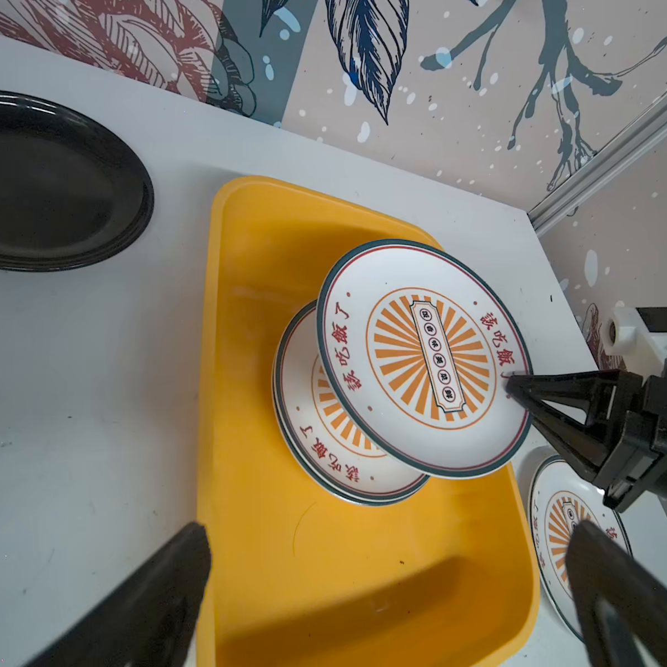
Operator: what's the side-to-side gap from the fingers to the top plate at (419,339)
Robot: right: 2.6 centimetres
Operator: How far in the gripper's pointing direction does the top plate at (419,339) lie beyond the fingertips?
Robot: approx. 18.6 centimetres
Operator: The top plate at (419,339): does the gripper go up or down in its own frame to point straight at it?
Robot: down
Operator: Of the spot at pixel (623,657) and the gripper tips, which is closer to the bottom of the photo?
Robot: the spot at pixel (623,657)
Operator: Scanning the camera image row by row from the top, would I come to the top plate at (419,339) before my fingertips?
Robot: yes
